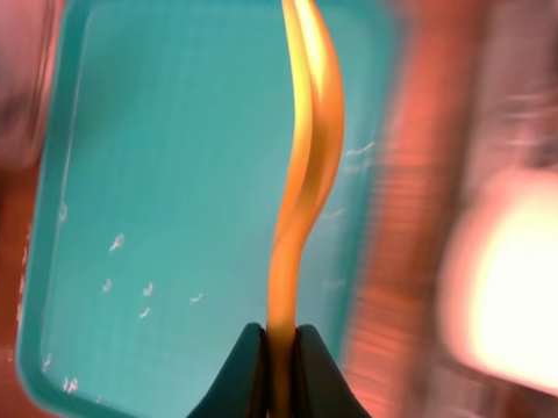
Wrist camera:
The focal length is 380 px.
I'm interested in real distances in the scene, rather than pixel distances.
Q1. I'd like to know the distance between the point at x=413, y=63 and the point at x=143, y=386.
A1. 35.9 cm

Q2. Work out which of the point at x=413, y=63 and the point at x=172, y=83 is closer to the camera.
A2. the point at x=413, y=63

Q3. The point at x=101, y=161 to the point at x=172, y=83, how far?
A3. 10.0 cm

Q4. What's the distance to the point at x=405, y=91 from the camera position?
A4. 28.5 cm

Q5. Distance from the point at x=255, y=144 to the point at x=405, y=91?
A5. 12.4 cm

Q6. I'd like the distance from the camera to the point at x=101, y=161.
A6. 34.9 cm

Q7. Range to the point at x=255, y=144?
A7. 31.3 cm

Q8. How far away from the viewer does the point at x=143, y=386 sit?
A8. 34.4 cm

